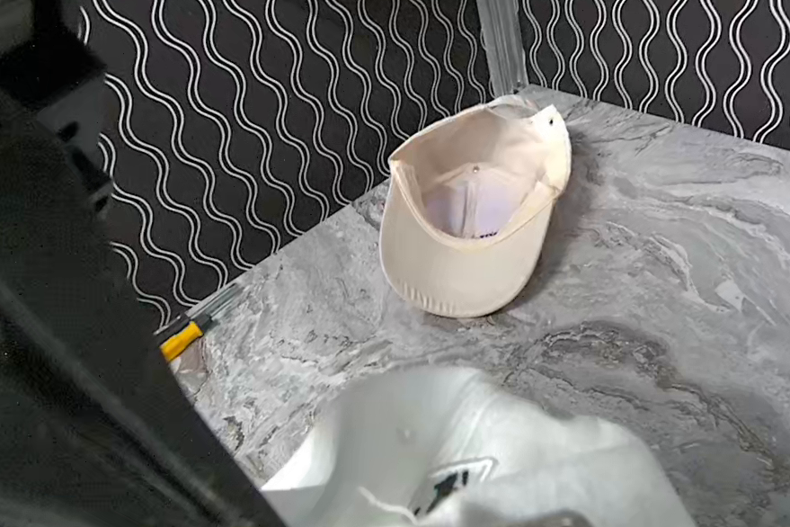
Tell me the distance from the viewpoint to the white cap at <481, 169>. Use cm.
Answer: 73.3 cm
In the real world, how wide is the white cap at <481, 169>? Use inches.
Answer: 7.2 in
